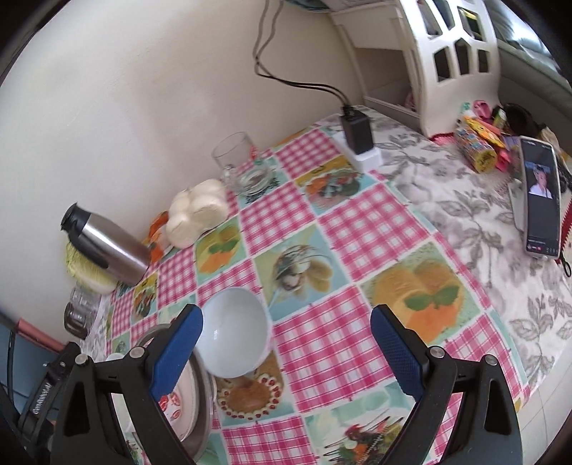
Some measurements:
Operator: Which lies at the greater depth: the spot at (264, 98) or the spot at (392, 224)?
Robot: The spot at (264, 98).
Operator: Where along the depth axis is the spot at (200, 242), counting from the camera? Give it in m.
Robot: 0.436 meters.
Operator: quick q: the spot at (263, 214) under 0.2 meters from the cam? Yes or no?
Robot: No.
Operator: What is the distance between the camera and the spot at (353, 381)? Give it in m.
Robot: 0.199 meters.
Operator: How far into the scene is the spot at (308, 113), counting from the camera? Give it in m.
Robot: 0.524 meters.
